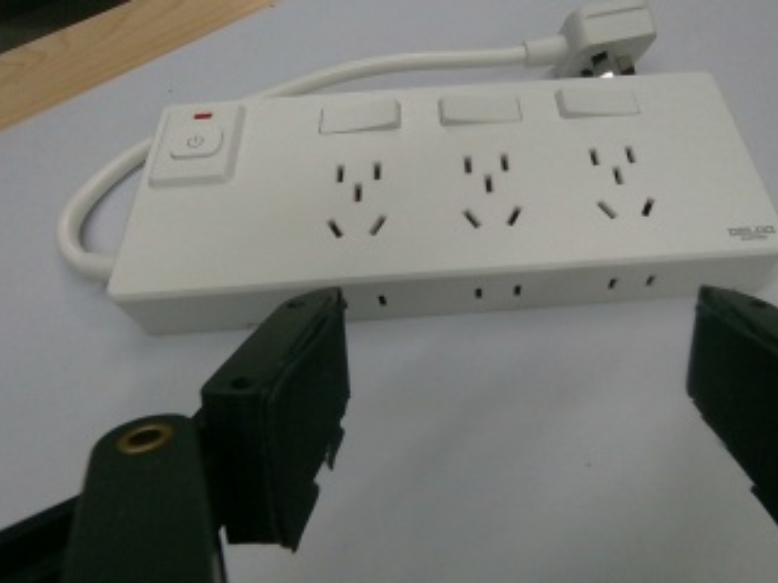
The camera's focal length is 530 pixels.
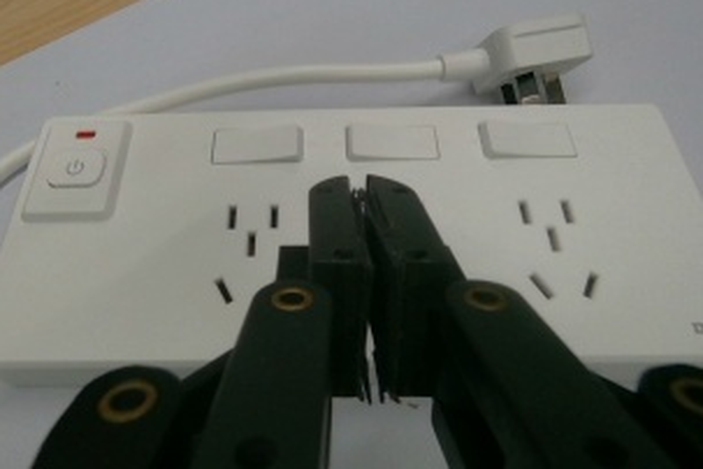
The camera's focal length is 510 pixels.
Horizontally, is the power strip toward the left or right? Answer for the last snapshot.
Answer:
Left
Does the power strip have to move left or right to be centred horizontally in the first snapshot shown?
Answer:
Left
